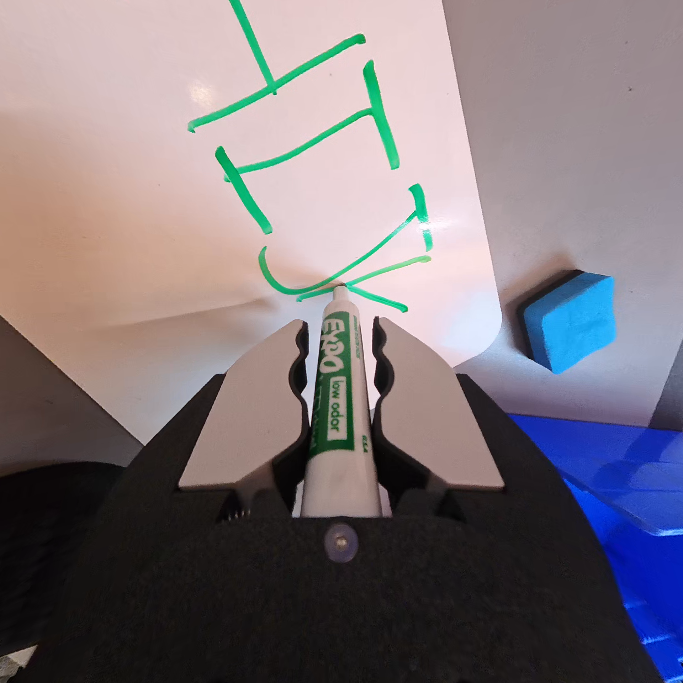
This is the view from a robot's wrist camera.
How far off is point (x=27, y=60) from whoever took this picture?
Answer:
Approx. 101 millimeters
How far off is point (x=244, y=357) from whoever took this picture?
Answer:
Approx. 101 millimeters
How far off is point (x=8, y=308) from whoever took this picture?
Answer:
Approx. 129 millimeters
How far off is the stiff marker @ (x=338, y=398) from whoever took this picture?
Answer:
Approx. 81 millimeters
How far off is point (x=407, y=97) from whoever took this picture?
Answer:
Approx. 129 millimeters
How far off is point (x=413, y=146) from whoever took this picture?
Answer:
Approx. 137 millimeters
